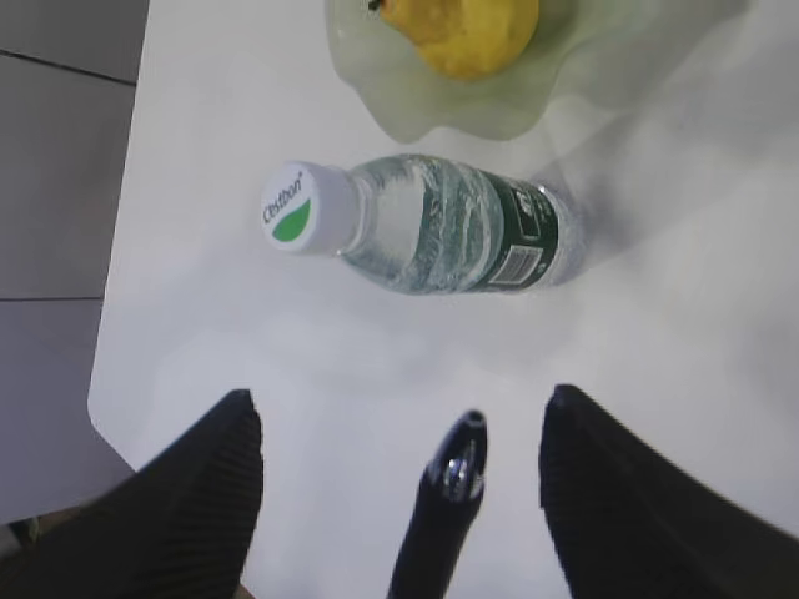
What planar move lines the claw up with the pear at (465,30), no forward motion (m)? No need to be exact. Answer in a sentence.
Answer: The end effector points straight at the pear at (465,30) after shifting 0.04 metres to the right and 0.06 metres up.
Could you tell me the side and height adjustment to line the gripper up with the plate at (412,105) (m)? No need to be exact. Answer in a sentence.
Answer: Getting the TCP in line with the plate at (412,105) takes 0.01 metres to the right and 0.02 metres up.
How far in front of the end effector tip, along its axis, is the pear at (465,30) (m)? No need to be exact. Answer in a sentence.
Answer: The axial distance from the jaws to the pear at (465,30) is 0.23 metres.
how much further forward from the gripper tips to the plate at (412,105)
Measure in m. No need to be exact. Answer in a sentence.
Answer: Measured along the approach axis, the fingertips are short of the plate at (412,105) by 0.25 metres.
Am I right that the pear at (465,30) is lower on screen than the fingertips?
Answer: No.
